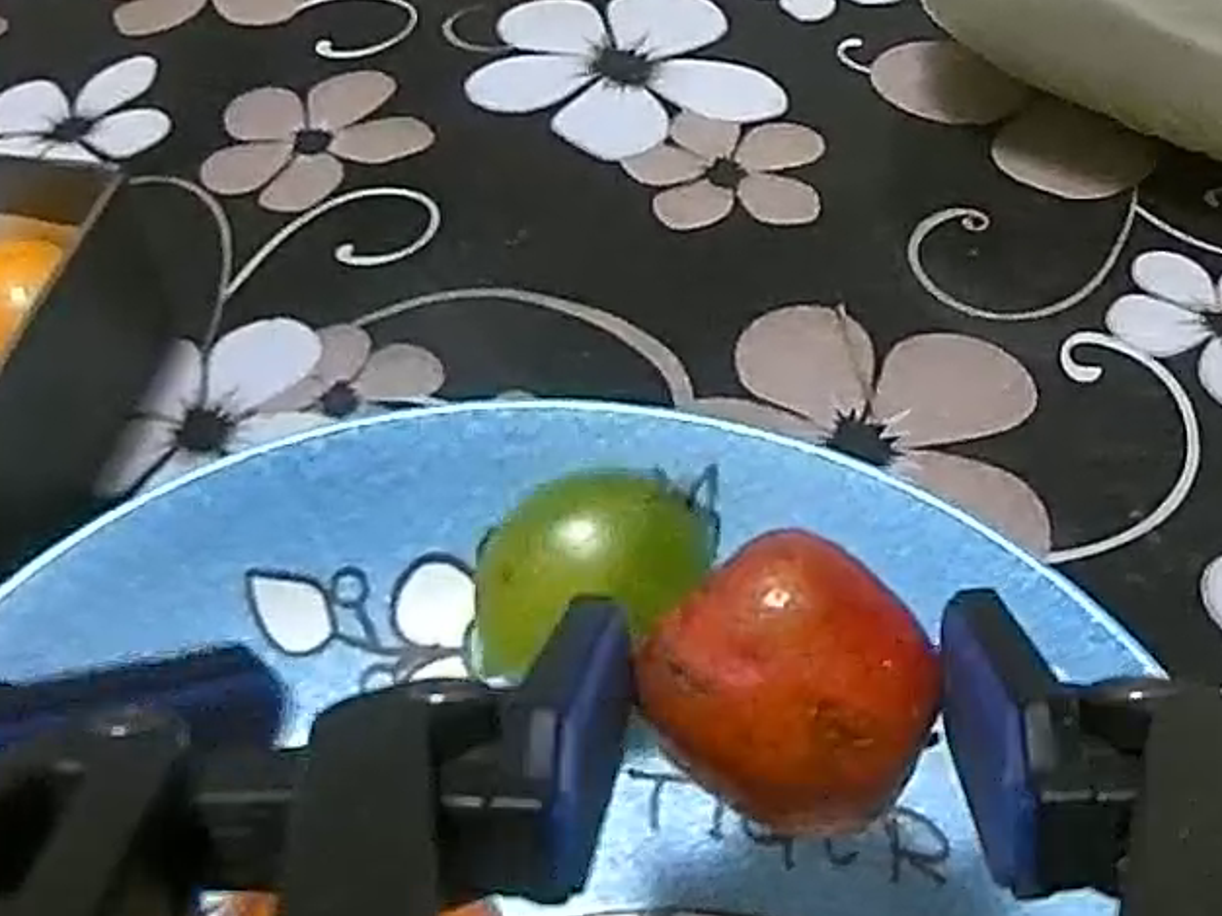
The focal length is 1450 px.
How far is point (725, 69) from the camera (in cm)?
35.4
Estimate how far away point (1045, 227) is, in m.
0.313
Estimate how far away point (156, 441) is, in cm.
26.2
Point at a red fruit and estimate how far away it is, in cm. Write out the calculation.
Position in the image: (790, 681)
Opposite edges: (696, 588), (897, 790)
Size in the image = sqrt((897 - 696)^2 + (790 - 588)^2) = 285 px
Physical size ≈ 2.8 cm
Depth = focal length * physical size / size in the image = 1450 * 2.8 / 285 = 14.2 cm
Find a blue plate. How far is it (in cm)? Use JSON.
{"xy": [324, 550], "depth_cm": 22.1}
